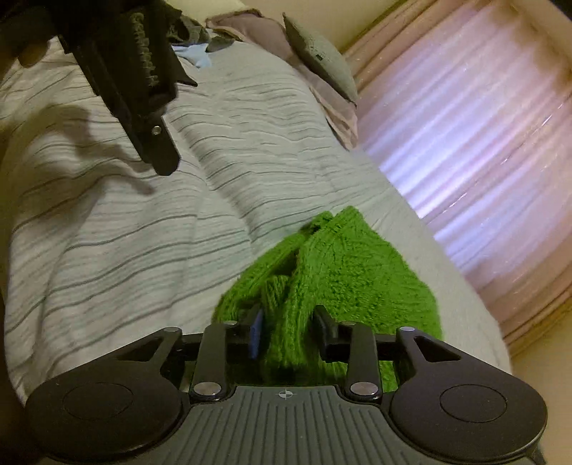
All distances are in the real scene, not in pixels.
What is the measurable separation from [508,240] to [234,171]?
6.426 ft

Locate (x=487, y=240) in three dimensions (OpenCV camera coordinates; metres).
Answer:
(1.414, -0.054, 1.487)

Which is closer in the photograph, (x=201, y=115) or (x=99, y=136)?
(x=99, y=136)

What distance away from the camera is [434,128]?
1.54 m

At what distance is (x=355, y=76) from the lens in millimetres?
1686

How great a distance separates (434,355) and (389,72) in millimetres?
2129

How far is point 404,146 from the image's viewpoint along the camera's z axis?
66.10 inches

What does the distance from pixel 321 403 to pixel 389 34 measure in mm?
2341

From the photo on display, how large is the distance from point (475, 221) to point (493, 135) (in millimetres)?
653

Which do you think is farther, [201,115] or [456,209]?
[456,209]

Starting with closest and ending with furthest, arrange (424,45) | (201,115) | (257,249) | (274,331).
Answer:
(274,331)
(257,249)
(201,115)
(424,45)

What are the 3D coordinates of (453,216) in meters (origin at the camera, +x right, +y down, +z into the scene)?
(1.168, -0.222, 1.598)

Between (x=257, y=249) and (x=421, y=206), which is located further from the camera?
(x=421, y=206)

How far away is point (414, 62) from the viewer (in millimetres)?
1453

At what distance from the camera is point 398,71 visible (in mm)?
1529

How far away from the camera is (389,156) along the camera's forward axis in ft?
5.73

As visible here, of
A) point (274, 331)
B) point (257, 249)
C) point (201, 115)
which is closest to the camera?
point (274, 331)

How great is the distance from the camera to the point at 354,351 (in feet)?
0.25

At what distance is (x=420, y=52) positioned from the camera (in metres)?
1.41

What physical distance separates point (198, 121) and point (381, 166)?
1.72 meters

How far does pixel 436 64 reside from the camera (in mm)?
1386

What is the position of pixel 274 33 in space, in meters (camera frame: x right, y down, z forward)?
(-0.045, -0.788, 0.744)

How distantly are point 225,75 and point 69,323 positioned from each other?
591mm
